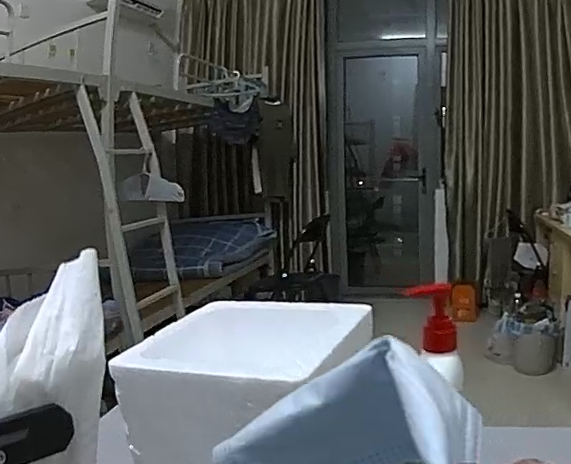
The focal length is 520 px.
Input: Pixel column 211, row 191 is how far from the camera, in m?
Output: approximately 4.28 meters
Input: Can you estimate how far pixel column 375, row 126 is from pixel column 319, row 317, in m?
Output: approximately 3.73 meters
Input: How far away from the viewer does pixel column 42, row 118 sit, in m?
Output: approximately 2.52 meters
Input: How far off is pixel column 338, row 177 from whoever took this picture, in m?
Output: approximately 4.12 meters
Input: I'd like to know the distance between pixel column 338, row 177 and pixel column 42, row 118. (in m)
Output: approximately 2.36 meters
